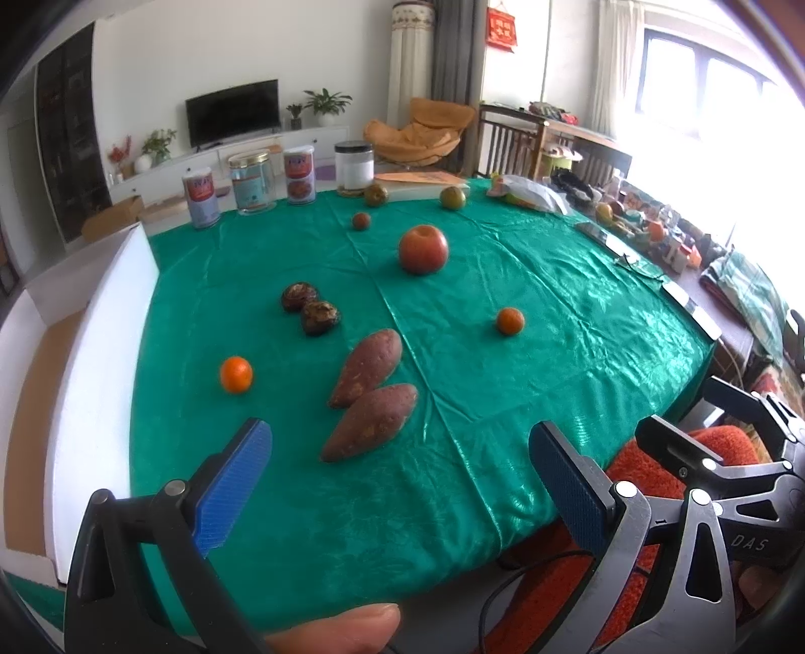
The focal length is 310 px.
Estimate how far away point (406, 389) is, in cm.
23.8
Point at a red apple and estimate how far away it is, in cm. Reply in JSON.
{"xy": [423, 250], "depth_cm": 37.7}
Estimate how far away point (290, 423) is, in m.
0.25
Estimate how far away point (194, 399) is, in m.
0.25
